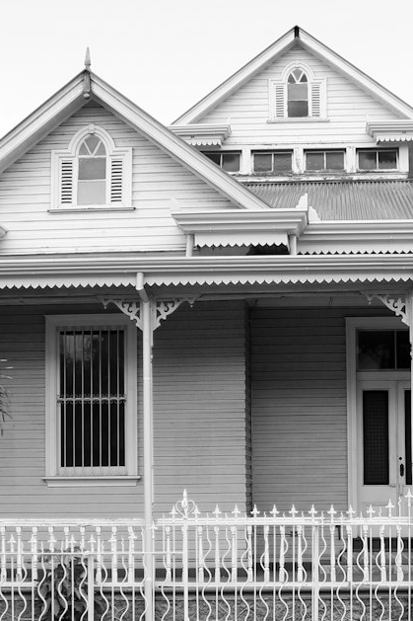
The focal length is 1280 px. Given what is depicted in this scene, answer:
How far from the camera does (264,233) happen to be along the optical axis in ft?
54.9

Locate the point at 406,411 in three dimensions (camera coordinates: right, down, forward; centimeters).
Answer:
(259, 129, 1648)

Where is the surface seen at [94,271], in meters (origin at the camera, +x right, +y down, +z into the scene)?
(-1.15, -0.40, 13.28)

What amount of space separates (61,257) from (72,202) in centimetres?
392

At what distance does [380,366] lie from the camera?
16560mm

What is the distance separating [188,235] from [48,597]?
639 centimetres

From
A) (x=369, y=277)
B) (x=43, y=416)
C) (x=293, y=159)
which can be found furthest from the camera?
(x=293, y=159)

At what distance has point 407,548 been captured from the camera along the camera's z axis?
14168 mm

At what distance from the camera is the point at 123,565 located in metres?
14.0

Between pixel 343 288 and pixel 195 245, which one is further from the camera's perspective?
pixel 195 245

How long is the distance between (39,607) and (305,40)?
15.2 m

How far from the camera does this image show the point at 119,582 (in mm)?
12941

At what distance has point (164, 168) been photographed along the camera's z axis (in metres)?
17.5

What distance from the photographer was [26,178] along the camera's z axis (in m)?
17.7

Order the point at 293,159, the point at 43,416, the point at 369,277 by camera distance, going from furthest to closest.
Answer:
the point at 293,159, the point at 43,416, the point at 369,277

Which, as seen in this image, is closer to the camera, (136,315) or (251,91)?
(136,315)

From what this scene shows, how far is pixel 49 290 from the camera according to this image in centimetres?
1417

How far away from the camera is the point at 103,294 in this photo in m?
14.2

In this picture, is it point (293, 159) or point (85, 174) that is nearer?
point (85, 174)

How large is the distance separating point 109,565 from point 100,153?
6.19 metres

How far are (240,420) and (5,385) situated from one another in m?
2.98

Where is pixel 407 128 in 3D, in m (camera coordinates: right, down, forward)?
(3.70, -3.32, 23.91)

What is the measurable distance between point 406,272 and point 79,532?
501cm
